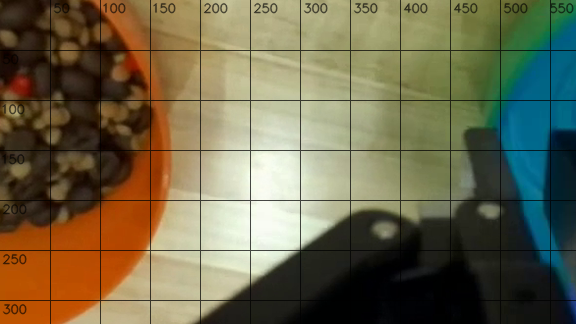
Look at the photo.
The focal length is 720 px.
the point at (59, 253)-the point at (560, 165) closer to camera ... the point at (560, 165)
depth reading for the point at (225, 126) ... 23.3cm
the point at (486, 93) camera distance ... 22.3cm
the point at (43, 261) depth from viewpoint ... 22.7cm
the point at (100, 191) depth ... 23.1cm
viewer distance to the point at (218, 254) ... 25.5cm
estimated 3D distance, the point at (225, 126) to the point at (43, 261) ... 6.5cm
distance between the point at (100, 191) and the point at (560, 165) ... 13.9cm
